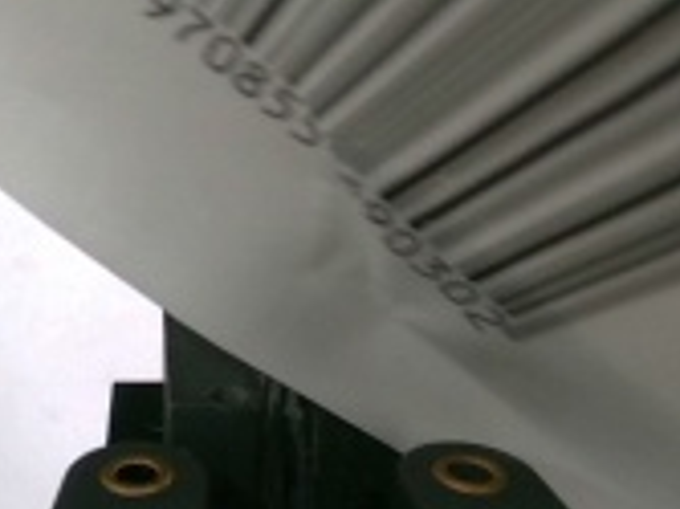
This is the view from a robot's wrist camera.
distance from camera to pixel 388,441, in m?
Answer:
Looks like 0.092 metres.
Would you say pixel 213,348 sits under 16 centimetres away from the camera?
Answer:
Yes
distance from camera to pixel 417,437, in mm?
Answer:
Roughly 94 millimetres.
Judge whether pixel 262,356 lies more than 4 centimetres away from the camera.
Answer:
Yes
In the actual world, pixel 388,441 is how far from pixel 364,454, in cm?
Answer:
Roughly 0.3 centimetres in a straight line.
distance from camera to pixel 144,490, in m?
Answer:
Looks like 0.071 metres.
